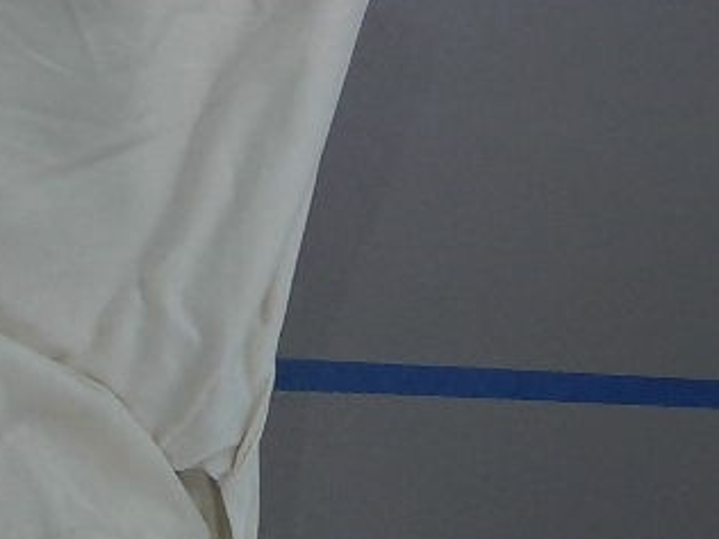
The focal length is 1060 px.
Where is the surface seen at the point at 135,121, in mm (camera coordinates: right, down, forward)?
(-68, -45, 318)

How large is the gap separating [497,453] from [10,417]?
0.15 metres

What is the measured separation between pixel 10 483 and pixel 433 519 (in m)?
0.13

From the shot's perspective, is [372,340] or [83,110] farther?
[372,340]

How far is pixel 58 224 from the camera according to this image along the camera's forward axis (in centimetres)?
31.1

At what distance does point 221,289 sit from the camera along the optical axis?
325mm

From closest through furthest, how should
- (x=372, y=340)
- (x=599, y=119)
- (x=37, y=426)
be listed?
1. (x=37, y=426)
2. (x=372, y=340)
3. (x=599, y=119)

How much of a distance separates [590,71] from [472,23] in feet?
0.15

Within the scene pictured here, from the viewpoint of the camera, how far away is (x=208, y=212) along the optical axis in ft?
1.06

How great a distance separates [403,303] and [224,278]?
59 mm

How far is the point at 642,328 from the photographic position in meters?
0.37

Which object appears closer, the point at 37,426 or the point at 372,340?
the point at 37,426

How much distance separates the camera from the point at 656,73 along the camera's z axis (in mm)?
373

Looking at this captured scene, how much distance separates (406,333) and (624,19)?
0.14 meters

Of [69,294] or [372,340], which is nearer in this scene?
[69,294]

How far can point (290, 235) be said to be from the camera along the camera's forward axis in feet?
1.09

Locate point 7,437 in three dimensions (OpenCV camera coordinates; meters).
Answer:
(-0.100, 0.048, 0.305)

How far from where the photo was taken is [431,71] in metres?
0.35

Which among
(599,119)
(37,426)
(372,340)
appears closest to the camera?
(37,426)

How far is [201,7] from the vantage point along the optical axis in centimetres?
32.4

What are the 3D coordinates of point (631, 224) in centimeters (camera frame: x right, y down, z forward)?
(9.5, -1.6, 36.9)

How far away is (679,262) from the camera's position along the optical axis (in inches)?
14.76
